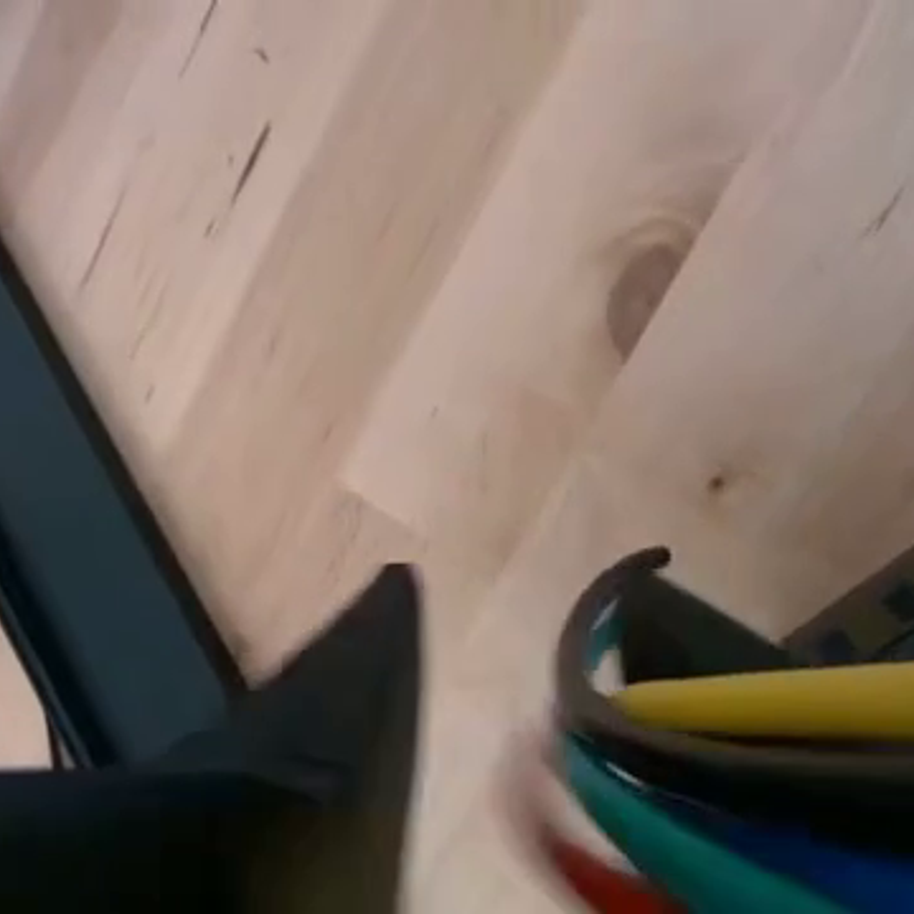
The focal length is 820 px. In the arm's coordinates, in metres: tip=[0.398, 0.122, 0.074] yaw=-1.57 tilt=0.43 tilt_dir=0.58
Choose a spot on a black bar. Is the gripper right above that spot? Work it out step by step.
Black bar: pixel (125, 658)
Spot straight below the gripper: (578, 556)
Offset right in the image: about -0.114 m
Offset up in the image: about -0.029 m
Image right, in the arm's axes = (cos(yaw), sin(yaw)) = (cos(-1.57), sin(-1.57)) = (0.001, -1.000)
Image up, in the arm's axes = (-sin(yaw), cos(yaw)) = (1.000, 0.001)
Move = offset right * image right + offset up * image up = -0.114 * (0.001, -1.000) + (-0.029) * (1.000, 0.001) = (-0.029, 0.114) m
Goal = tip + move = (0.398, 0.122) + (-0.029, 0.114) = (0.369, 0.236) m
Distance to move = sqrt((-0.029)^2 + 0.114^2) = 0.118 m
Lined up (within 0.02 m)? 0.118 >= 0.02, so no
